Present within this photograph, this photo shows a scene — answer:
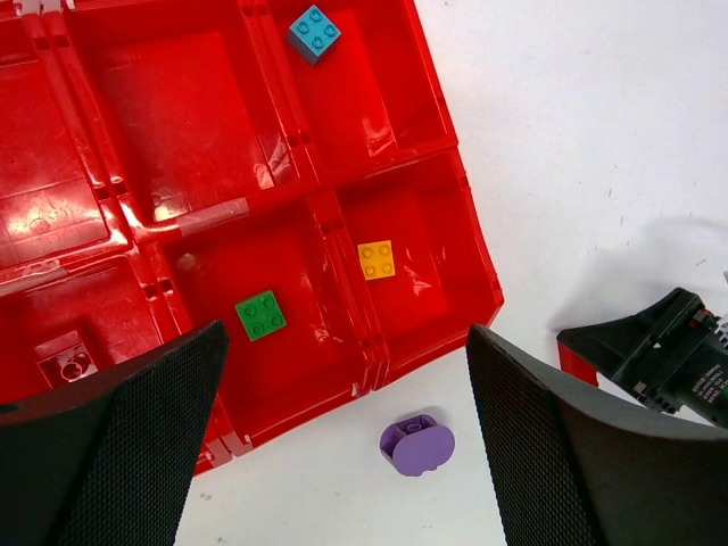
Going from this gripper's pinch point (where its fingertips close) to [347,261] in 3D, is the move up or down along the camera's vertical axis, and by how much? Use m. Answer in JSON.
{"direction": "up", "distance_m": 0.028}

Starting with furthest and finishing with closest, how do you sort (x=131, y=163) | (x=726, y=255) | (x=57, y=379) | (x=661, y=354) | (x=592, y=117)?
(x=726, y=255), (x=592, y=117), (x=661, y=354), (x=57, y=379), (x=131, y=163)

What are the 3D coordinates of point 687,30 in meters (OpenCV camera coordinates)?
(0.396, -0.299, 0.537)

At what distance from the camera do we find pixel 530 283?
1.552 ft

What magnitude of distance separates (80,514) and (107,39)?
34.8 cm

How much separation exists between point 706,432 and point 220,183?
1.151 ft

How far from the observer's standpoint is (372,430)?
415 mm

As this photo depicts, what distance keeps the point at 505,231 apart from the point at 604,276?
0.483ft

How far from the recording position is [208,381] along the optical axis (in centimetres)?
13.4

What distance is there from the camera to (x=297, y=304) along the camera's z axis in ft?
1.254

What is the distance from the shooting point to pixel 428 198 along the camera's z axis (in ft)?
1.296

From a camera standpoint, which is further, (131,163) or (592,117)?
(592,117)

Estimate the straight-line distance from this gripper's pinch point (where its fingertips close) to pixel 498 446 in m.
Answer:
0.060

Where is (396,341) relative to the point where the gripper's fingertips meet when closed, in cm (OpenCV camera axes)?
(3.7, 4.2, 25.7)

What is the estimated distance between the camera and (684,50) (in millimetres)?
537

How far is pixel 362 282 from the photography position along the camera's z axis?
324 millimetres

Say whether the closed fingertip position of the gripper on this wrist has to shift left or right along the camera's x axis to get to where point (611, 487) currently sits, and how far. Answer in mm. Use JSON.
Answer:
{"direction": "right", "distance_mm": 41}

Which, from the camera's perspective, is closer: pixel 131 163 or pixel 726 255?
pixel 131 163

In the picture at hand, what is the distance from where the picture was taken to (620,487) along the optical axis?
0.198 ft

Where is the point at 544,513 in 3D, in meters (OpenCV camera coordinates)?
(0.035, 0.046, 0.085)

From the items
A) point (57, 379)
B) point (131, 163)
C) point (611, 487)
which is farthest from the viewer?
point (57, 379)

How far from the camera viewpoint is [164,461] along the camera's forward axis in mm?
104

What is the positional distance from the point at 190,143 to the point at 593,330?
411 millimetres

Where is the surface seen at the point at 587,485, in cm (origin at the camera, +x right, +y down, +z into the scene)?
(3.5, 3.3, 6.9)

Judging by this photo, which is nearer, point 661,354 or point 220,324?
point 220,324

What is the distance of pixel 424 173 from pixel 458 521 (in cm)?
34.8

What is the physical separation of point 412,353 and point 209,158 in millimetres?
230
